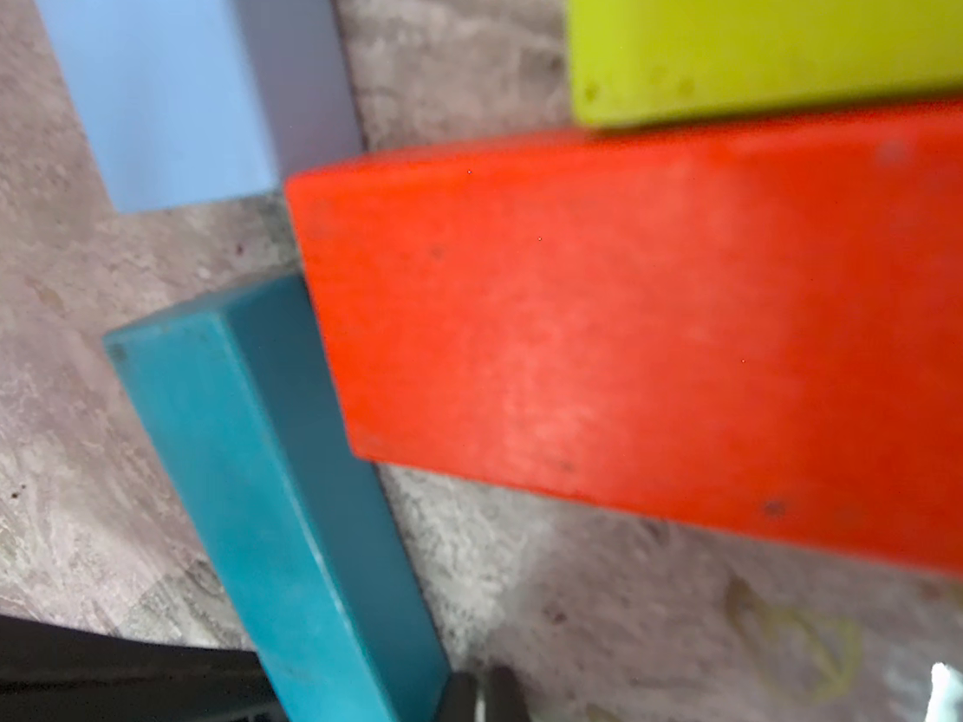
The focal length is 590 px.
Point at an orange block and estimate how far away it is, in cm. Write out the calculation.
Location: (799, 327)
Edge pixels: (738, 121), (776, 538)
Size in the image = sqrt((776 - 738)^2 + (538 - 121)^2) = 419 px
Actual size: about 2.9 cm
Distance = focal length * actual size / size in the image = 590 * 2.9 / 419 = 4.1 cm
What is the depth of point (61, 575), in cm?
18.5
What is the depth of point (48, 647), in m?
0.095
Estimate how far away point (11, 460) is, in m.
0.165
